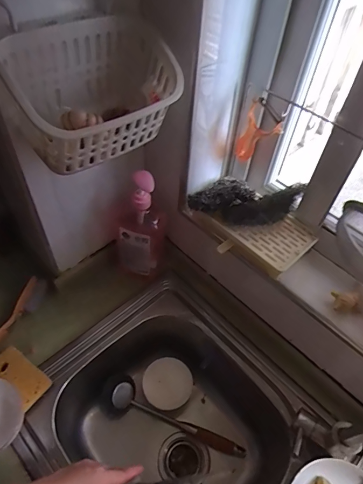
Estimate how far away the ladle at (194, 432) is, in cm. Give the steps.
Edges: (116, 385), (243, 458)
Real span ≈ 33.0 cm
Span in pixels = √((243 - 116)² + (458 - 385)²) = 146 px
Focal length ≈ 350 px
Depth = focal length · real span / span in pixels = 350 · 33.0 / 146 = 79.1 cm
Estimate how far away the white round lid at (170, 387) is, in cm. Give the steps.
Edges: (167, 357), (167, 411)
Real span ≈ 12.6 cm
Span in pixels = 411 - 357 = 54 px
Depth = focal length · real span / span in pixels = 350 · 12.6 / 54 = 81.7 cm
